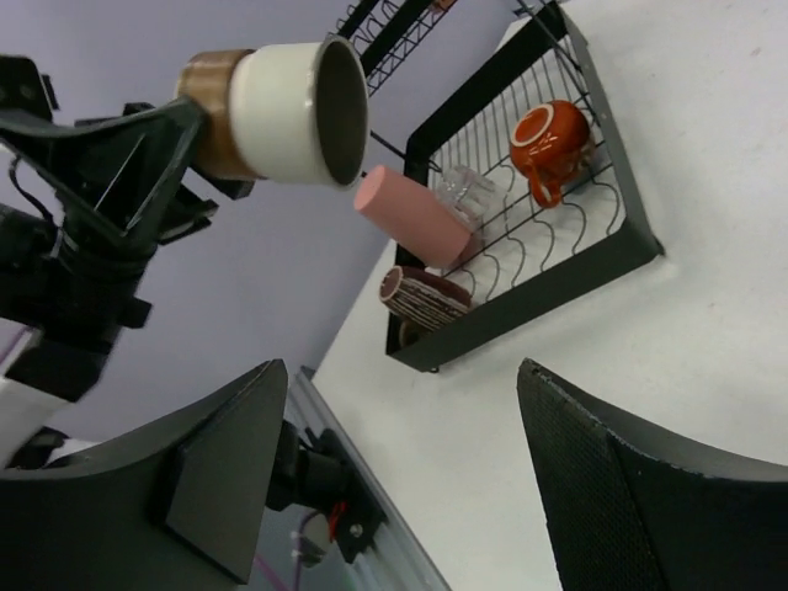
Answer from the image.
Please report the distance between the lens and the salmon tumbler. 55.6 centimetres.
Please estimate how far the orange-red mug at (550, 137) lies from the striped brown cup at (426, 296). 19.3 centimetres.
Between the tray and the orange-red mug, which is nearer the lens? The tray.
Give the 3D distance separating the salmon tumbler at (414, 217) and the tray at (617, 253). 24.3 centimetres.
